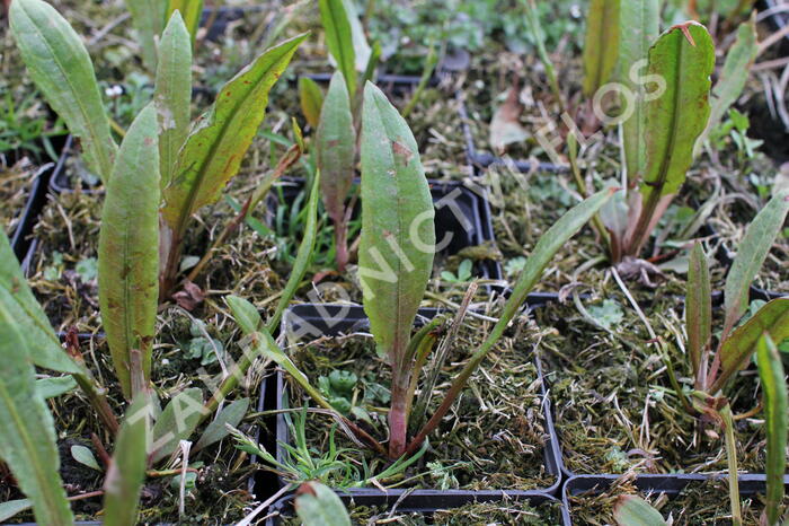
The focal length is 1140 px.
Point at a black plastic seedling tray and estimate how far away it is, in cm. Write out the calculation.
Location: (354, 323)
Endpoints: (282, 330), (555, 492)
Size in the image = √((555 − 282)² + (492 − 330)²) = 317 px
Real size ≈ 11.1 cm
Depth = focal length × real size / size in the image = 1140 × 11.1 / 317 = 39.9 cm
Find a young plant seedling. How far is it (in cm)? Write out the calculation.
Location: (408, 275)
Endpoints: (381, 452), (384, 96)
Size in the image = √((384 − 381)² + (452 − 96)²) = 356 px
Real size ≈ 10.3 cm
Depth = focal length × real size / size in the image = 1140 × 10.3 / 356 = 33.0 cm
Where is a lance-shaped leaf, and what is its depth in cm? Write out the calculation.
Location: (132, 251)
Endpoints: (125, 395), (145, 106)
Size in the image = √((145 − 125)² + (395 − 106)²) = 290 px
Real size ≈ 8.1 cm
Depth = focal length × real size / size in the image = 1140 × 8.1 / 290 = 31.8 cm
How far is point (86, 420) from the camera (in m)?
0.36
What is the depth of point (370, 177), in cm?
32.7
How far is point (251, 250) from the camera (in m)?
0.43
